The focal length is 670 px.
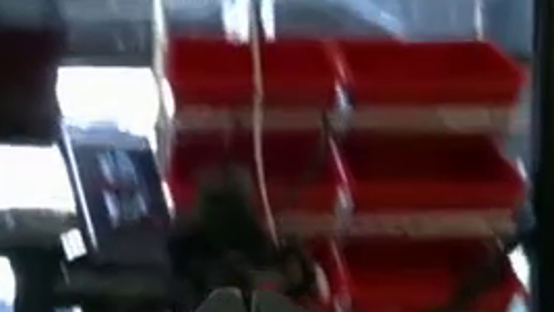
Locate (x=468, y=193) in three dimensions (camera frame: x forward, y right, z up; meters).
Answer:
(2.327, 0.622, -0.128)

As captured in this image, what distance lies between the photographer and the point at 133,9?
2599 mm

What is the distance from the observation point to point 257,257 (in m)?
0.618

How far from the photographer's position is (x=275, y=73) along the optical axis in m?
2.242

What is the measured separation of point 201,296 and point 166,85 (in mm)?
1675

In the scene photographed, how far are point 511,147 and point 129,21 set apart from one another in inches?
57.72

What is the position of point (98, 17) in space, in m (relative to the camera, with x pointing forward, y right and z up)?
(2.579, -0.701, 0.539)

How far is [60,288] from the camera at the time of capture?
107.0cm

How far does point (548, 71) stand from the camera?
2.599 ft

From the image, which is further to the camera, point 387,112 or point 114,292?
point 387,112

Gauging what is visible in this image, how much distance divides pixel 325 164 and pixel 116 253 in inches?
47.59

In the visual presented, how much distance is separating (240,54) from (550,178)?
1540 millimetres

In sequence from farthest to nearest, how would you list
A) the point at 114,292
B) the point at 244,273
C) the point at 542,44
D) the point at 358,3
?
the point at 358,3
the point at 114,292
the point at 542,44
the point at 244,273

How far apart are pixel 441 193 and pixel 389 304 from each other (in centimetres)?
41.1

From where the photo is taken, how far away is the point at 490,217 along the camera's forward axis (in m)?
2.303

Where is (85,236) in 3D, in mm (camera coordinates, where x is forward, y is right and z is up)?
(1162, -344, -144)

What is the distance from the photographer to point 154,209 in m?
1.450

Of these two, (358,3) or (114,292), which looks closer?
(114,292)

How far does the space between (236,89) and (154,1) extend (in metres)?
0.641

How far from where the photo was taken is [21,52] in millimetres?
1477

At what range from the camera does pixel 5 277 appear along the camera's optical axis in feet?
3.505

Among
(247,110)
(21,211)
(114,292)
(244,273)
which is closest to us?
(244,273)
